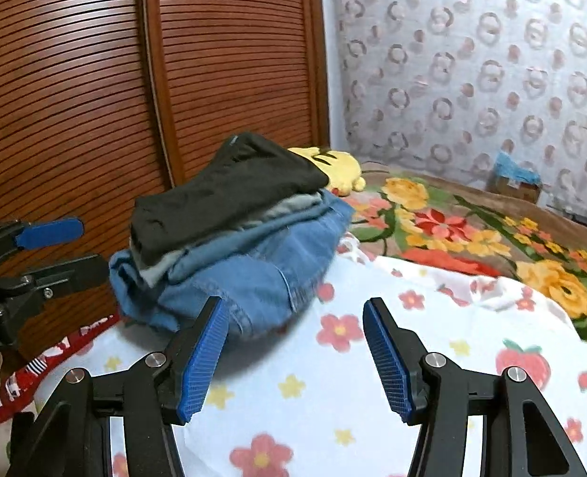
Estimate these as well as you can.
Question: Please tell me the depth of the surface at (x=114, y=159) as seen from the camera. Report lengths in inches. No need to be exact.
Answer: Somewhere near 26in.

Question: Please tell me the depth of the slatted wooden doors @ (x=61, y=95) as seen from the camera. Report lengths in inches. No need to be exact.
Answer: Somewhere near 19in.

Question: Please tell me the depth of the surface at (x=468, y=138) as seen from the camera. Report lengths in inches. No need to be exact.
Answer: Somewhere near 63in.

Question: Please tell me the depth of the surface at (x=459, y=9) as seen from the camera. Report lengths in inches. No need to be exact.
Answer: Somewhere near 47in.

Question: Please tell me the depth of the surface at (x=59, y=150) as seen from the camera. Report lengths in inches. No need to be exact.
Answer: Somewhere near 21in.

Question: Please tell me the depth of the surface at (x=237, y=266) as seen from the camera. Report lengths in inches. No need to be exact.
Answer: Somewhere near 11in.

